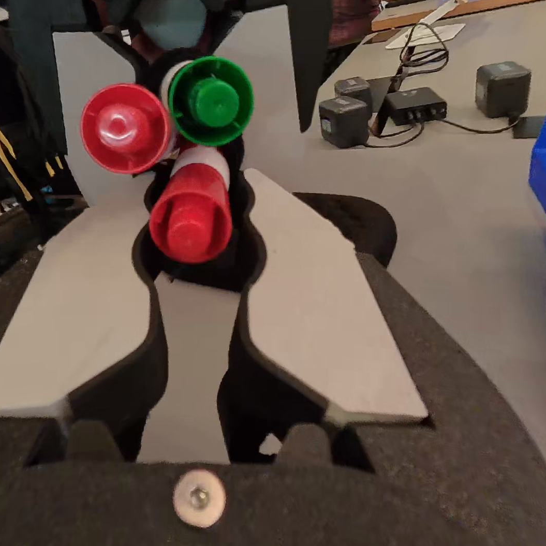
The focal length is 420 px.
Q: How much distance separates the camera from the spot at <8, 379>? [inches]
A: 2.4 inches
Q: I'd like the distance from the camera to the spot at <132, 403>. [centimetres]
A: 7.1 centimetres
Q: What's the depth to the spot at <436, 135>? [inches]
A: 23.6 inches
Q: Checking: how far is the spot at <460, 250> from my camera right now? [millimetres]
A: 313 millimetres
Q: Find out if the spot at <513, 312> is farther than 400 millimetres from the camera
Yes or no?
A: No
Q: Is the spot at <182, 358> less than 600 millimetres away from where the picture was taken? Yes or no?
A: Yes
